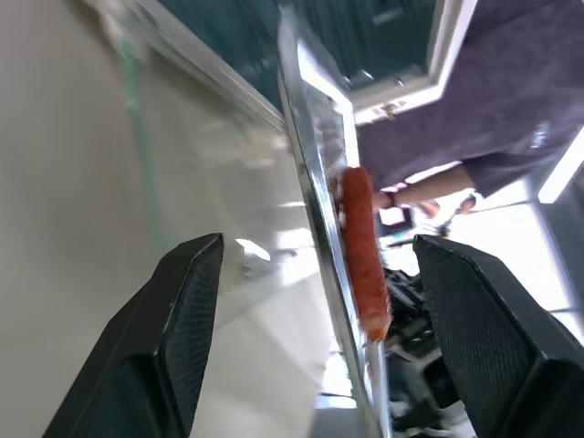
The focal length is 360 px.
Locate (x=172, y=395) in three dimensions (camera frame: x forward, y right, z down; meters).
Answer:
(0.062, -0.021, 0.031)

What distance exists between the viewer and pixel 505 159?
0.935m

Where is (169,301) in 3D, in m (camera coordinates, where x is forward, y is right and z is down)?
(0.067, -0.023, 0.015)

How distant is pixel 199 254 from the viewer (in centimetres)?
8.2

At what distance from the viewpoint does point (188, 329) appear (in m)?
0.070

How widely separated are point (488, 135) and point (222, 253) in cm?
96.8

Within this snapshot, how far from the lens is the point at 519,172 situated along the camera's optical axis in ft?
3.090

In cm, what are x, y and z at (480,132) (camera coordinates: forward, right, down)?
(89.1, 47.0, -21.9)

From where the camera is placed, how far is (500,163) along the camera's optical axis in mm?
940

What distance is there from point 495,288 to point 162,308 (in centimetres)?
6.2

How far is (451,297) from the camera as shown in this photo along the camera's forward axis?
8.0cm

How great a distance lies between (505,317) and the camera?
0.062 m

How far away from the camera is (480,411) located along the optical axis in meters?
0.069

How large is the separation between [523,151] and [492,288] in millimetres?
1029

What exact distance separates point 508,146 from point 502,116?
0.267ft

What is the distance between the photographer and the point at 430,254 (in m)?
0.094
